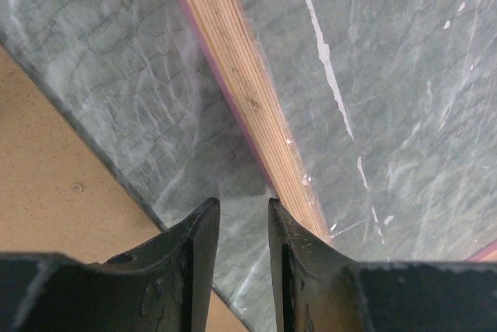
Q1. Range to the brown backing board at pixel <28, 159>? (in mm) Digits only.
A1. 111

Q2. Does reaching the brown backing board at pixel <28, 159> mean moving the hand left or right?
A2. left

